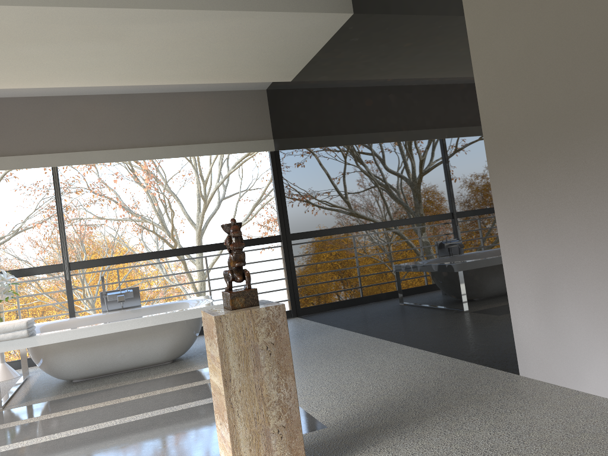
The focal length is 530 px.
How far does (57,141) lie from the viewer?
6014 millimetres

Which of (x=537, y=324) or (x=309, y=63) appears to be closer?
(x=537, y=324)

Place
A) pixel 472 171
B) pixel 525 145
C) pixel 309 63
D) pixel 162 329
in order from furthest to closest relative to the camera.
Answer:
pixel 309 63 → pixel 162 329 → pixel 472 171 → pixel 525 145

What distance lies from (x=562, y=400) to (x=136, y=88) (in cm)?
541

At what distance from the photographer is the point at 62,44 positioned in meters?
4.25

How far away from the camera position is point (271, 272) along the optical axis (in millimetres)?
8633

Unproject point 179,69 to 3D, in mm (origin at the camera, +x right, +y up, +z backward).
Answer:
(-1220, 1501, -5166)

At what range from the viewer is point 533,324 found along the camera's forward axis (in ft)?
9.52

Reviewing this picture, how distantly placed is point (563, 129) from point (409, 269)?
176 centimetres

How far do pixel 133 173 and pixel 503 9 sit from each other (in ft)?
50.1

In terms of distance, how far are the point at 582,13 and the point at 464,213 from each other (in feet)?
4.38

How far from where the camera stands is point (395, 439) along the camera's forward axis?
2.36 meters

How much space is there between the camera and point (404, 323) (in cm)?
423

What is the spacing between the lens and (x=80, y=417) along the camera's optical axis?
3448 millimetres

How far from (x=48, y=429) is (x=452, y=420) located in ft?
8.02

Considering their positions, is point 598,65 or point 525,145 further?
point 525,145

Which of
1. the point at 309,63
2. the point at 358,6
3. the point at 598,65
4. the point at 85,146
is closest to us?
the point at 598,65

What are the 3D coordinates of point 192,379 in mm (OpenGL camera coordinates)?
(-865, -1219, -4090)

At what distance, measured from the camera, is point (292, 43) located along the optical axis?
4.90m

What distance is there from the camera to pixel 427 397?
2.88 meters

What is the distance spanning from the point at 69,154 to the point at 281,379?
4924mm

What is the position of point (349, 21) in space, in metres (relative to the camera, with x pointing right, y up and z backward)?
(0.39, 1.73, -4.51)

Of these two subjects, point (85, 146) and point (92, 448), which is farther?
point (85, 146)
